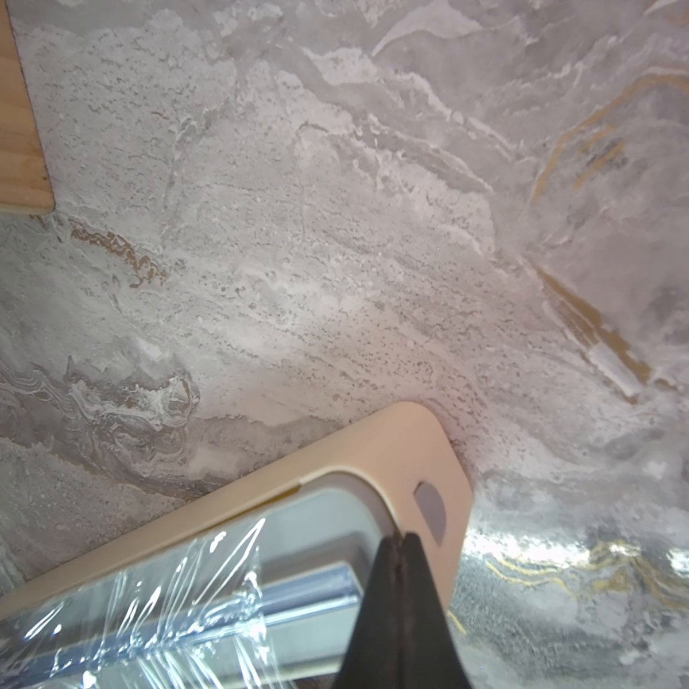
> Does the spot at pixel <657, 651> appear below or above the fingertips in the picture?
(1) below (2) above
1
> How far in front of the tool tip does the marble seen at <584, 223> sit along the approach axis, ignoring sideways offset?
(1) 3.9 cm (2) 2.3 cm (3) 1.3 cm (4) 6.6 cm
4
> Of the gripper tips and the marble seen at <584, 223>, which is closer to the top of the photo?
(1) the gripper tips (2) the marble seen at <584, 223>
2
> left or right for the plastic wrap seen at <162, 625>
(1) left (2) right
1
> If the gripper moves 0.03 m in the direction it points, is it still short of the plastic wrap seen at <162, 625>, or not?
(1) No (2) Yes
1
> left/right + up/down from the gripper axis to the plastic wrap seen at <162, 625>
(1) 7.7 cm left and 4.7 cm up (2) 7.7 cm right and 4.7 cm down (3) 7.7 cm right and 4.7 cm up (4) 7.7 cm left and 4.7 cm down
4
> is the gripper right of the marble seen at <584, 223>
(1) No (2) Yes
1
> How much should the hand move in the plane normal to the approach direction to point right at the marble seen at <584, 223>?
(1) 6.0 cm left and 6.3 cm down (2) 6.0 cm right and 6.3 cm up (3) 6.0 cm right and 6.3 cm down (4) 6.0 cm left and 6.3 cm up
2
